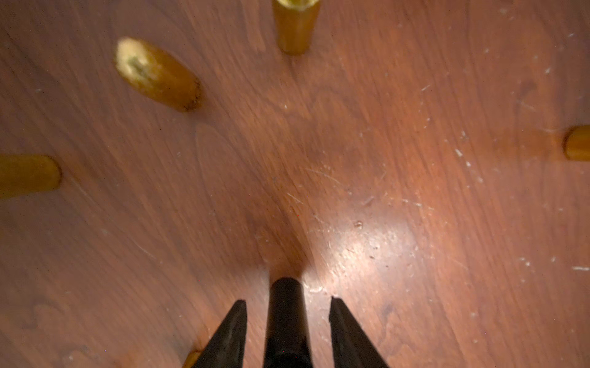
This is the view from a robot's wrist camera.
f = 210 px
In the wrist view, how should the gripper be shifted to sit in line with the black cap at (285, 319), in centimetres? Reply in plain English. -> The horizontal and vertical correction to target the black cap at (285, 319) is 0.2 centimetres left and 0.5 centimetres down.
